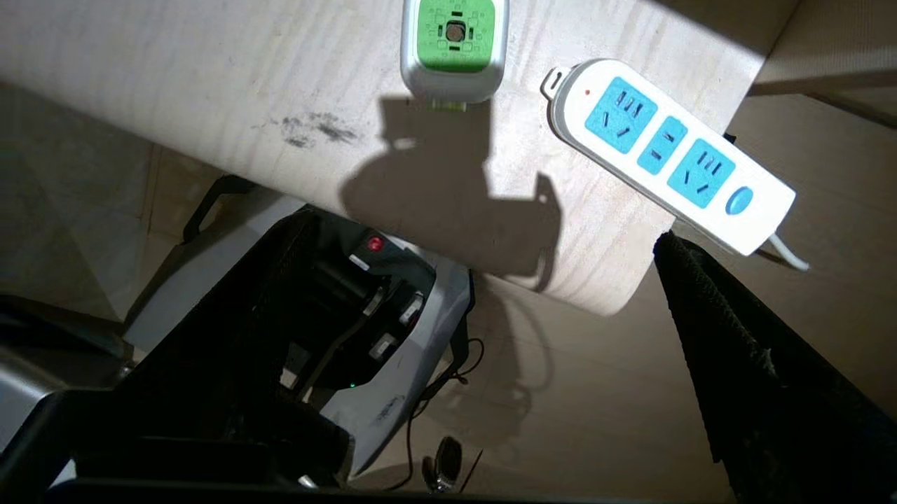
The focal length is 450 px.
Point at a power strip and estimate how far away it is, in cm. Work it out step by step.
Location: (618, 117)
Endpoints: (550, 72), (778, 225)
Span in pixels = sqrt((778 - 550)^2 + (225 - 72)^2) = 275 px
Real span ≈ 17.5 cm
Distance = focal length * real span / span in pixels = 450 * 17.5 / 275 = 28.6 cm
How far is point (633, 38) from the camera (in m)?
0.29
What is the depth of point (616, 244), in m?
0.34
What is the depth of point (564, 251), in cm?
34.1
